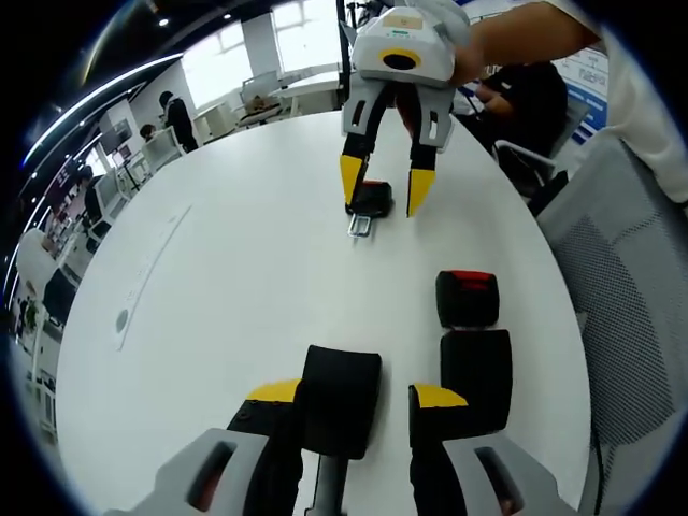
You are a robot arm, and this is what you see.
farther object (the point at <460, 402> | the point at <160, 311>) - The point at <160, 311>
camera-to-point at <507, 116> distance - 22.6 in
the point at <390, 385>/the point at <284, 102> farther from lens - The point at <284, 102>
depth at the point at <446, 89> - 5.4 in
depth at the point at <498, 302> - 5.8 in
